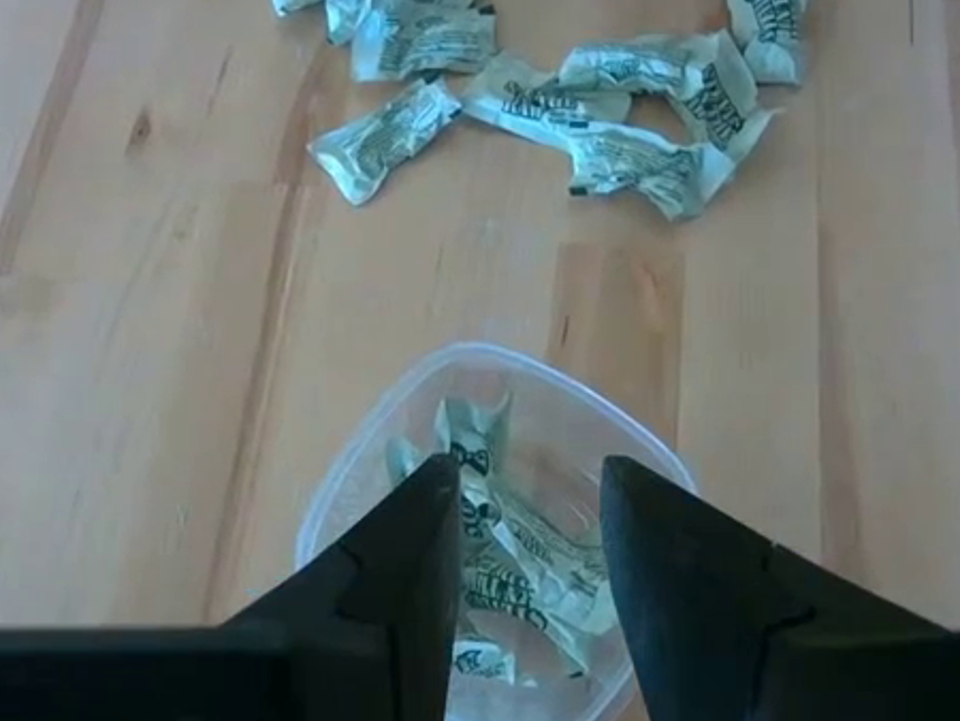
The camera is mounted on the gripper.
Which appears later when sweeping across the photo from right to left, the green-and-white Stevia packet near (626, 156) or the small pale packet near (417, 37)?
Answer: The small pale packet
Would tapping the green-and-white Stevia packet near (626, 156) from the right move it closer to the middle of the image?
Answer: Yes
